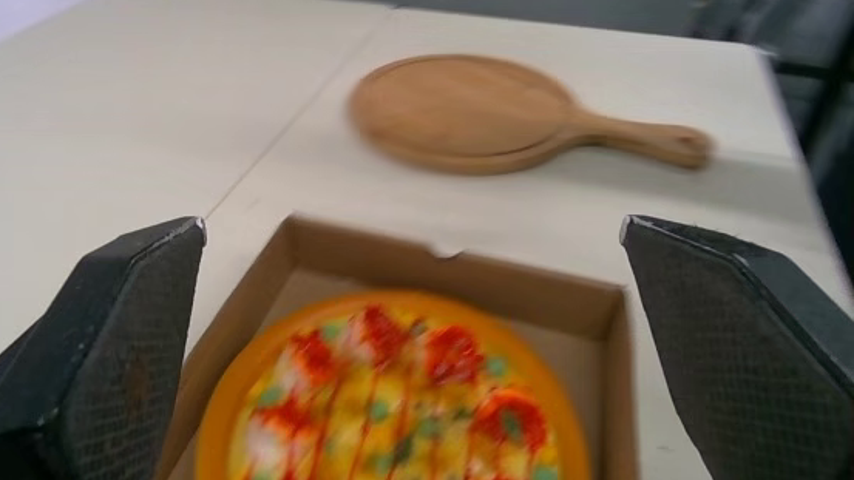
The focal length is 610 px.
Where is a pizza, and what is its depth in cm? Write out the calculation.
Position in the image: (388, 431)
Endpoints: (233, 420), (549, 420)
Size in pixels = 549 - 233 = 316 px
True size: about 14.0 cm
Depth = focal length * true size / size in pixels = 610 * 14.0 / 316 = 27.0 cm
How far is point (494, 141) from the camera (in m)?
0.483
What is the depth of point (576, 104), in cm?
52.9
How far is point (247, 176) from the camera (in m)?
0.459
